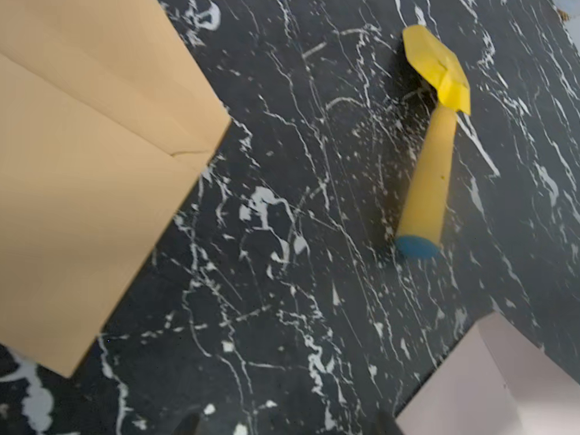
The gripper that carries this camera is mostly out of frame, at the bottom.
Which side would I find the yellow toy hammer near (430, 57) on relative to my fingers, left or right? Right.
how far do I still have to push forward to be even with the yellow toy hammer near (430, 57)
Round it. 23 cm.
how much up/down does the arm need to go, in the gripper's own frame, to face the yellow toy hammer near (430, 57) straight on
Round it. 6 cm up.
